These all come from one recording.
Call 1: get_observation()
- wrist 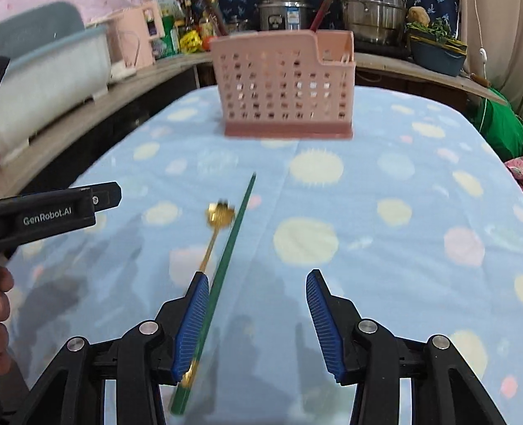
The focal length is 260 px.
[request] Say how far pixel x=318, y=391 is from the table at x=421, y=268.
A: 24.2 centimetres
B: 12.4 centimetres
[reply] B
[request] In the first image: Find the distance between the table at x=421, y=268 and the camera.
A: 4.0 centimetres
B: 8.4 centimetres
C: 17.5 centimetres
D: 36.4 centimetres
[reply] C
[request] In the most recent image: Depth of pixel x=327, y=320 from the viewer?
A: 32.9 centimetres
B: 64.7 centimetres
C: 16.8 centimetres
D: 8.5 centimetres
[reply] D
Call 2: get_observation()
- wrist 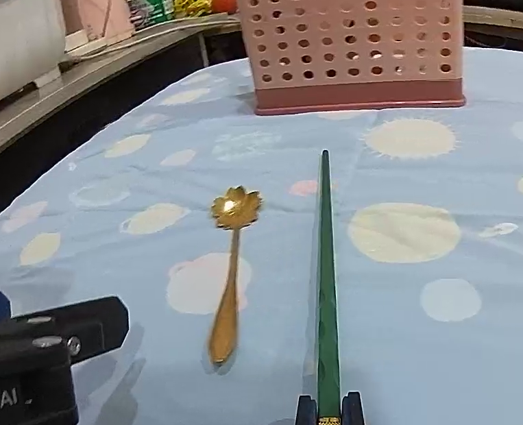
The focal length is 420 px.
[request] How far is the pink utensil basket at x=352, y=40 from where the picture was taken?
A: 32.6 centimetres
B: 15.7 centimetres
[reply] A
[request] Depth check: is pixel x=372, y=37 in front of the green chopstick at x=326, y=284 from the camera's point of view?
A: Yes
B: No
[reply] B
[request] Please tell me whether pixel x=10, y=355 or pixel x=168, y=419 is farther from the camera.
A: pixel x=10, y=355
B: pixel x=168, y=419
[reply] B
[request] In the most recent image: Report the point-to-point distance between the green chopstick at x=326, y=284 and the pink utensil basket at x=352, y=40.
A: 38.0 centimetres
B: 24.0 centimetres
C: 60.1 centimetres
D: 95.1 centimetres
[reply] B
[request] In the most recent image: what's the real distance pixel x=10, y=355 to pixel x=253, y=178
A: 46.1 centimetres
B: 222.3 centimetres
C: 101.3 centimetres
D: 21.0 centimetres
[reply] D
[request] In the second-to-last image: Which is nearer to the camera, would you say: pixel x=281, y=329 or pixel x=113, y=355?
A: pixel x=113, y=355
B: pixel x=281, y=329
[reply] A
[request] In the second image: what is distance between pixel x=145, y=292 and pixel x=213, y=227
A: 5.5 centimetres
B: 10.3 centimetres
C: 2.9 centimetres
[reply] A
